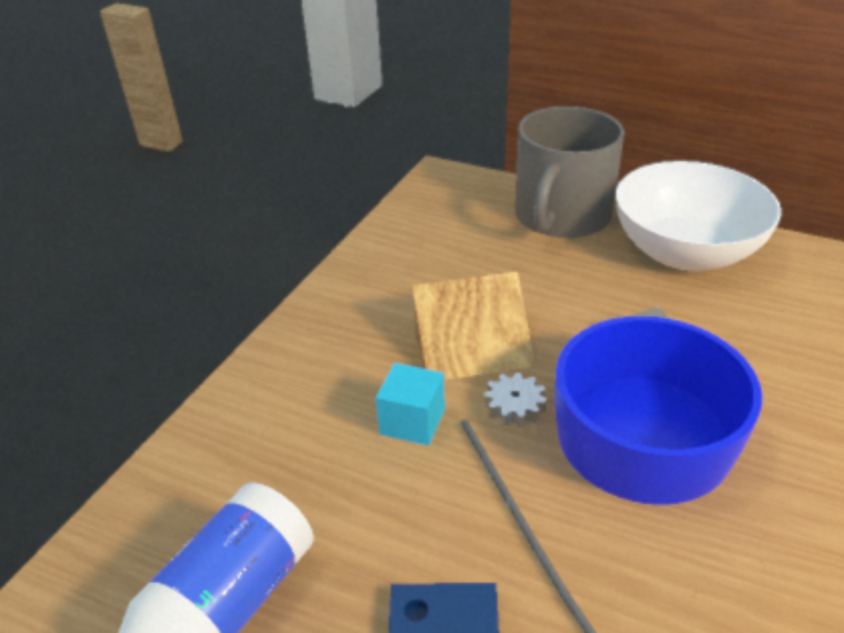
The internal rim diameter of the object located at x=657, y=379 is 11 cm.
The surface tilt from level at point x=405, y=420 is 90°.
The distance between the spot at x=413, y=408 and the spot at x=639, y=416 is 15 cm.
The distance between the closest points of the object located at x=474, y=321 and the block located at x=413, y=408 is 2 cm.
